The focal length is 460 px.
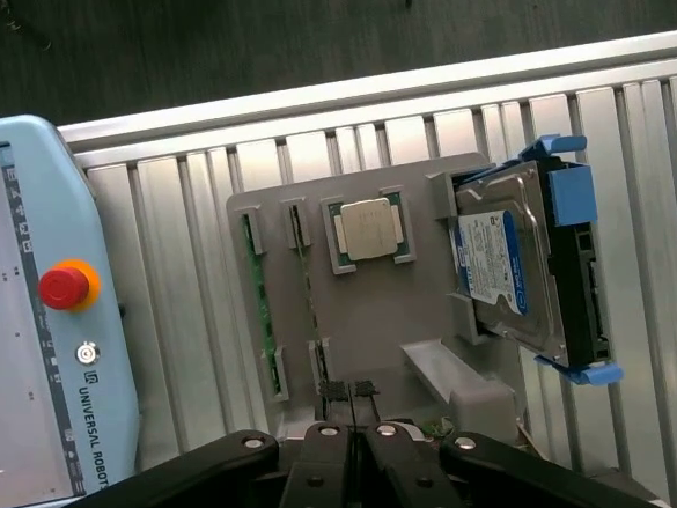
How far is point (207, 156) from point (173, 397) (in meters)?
0.20

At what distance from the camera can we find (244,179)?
0.36m

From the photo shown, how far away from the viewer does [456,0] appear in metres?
1.23

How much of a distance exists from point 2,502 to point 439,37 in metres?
1.29

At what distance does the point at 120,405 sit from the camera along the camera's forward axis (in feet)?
1.07

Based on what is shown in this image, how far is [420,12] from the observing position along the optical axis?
1225mm

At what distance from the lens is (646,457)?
38.7cm

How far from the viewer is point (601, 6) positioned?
1259mm

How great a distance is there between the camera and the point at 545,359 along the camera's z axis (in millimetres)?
244

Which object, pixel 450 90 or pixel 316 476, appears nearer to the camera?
pixel 316 476

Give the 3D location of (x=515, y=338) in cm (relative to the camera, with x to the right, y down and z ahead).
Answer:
(10.5, 5.0, 27.1)

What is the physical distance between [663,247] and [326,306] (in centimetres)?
28.5

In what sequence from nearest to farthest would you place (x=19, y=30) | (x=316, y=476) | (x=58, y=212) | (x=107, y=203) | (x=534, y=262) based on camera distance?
(x=316, y=476)
(x=534, y=262)
(x=58, y=212)
(x=107, y=203)
(x=19, y=30)

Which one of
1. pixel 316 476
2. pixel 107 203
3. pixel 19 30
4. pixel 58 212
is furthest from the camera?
pixel 19 30

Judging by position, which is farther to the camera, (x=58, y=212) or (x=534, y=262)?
(x=58, y=212)

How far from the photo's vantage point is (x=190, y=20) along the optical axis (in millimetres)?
1182

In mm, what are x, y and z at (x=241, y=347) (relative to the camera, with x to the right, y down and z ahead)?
(-78, 75, 365)

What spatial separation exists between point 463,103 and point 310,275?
7.32 inches

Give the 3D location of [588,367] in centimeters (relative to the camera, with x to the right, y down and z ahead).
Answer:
(11.8, 5.4, 21.7)

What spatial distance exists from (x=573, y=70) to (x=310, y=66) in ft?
3.06

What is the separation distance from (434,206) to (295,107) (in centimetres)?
13.6

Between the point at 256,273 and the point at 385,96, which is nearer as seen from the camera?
the point at 256,273

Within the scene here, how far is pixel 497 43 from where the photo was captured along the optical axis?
123.9 cm
